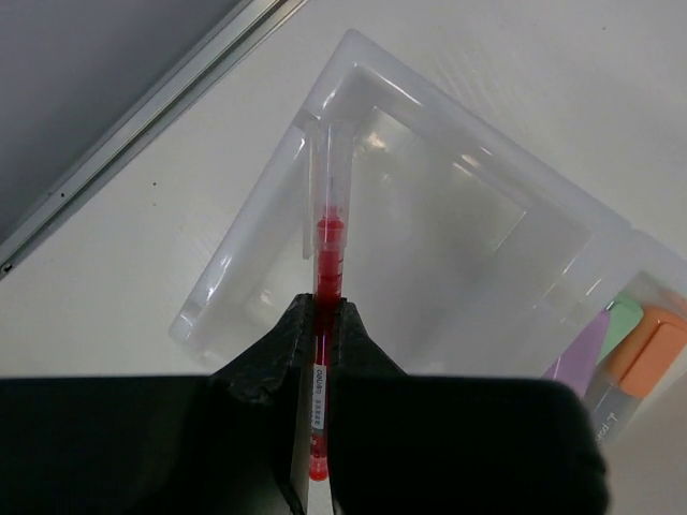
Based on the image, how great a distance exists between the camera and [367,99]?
15.3cm

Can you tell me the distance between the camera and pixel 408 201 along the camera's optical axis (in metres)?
0.226

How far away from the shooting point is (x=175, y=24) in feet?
0.757

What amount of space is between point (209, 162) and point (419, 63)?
12.6 cm

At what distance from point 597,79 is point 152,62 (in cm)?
23.9

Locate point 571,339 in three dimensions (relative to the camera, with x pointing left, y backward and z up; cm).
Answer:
(-8.3, -15.2, -2.8)

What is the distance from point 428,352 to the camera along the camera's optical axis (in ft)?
0.791

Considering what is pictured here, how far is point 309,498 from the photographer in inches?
10.94

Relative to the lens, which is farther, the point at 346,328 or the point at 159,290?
the point at 159,290

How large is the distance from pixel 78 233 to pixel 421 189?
0.698 ft

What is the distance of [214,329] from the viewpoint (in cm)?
19.7

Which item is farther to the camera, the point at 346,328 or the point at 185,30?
the point at 185,30

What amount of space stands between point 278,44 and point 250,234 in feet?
0.390

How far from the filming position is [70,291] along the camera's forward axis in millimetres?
273

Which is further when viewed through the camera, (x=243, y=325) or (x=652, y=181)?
(x=243, y=325)

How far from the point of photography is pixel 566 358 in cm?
19.8

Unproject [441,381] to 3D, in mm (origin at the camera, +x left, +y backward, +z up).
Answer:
(-8, -34, -10)
